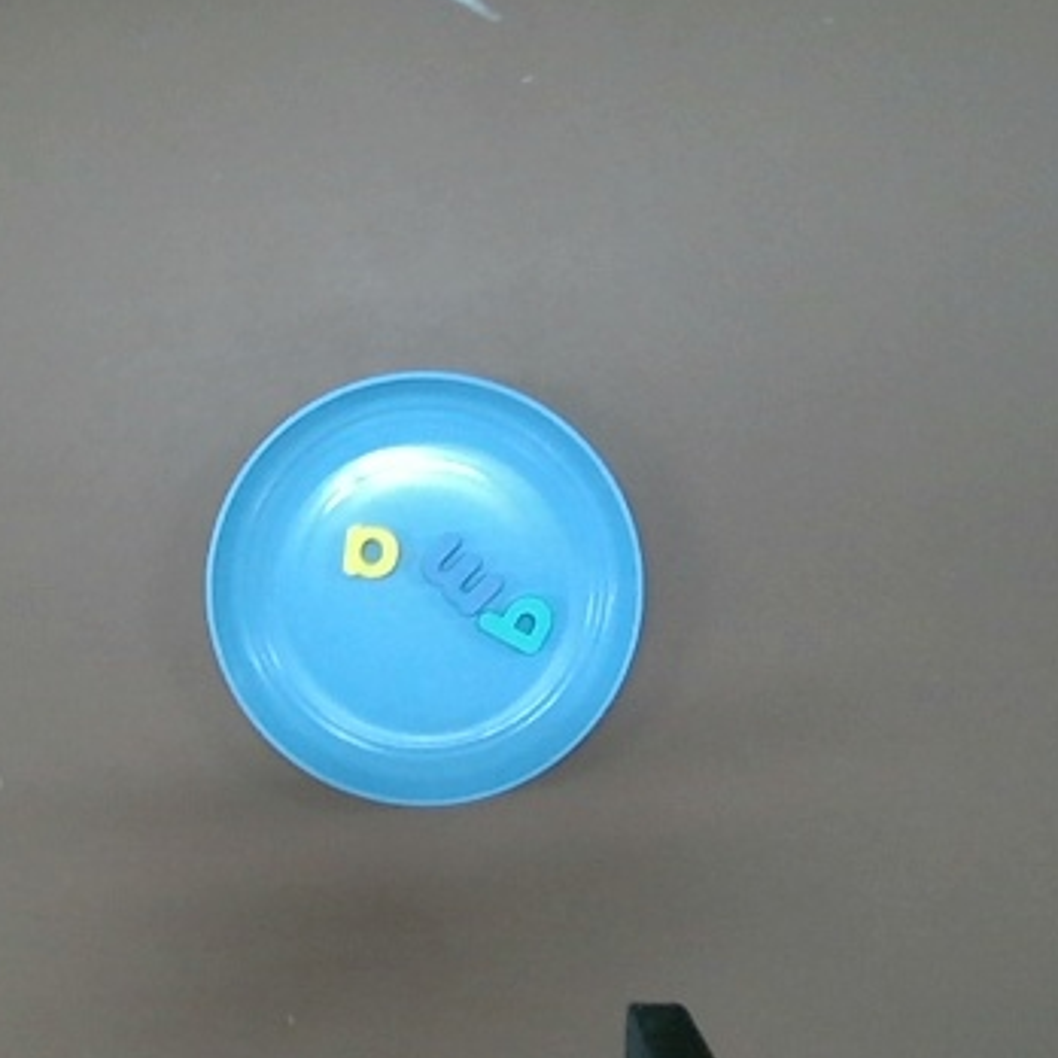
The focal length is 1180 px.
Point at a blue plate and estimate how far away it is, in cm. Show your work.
Position in the image: (424, 573)
Endpoints: (208, 589), (643, 589)
Size in pixels = 643 − 208 = 435 px
Physical size ≈ 19.7 cm
Depth = focal length × physical size / size in pixels = 1180 × 19.7 / 435 = 53.4 cm
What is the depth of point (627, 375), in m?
0.546
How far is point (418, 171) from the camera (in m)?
0.543
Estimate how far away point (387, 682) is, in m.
0.555
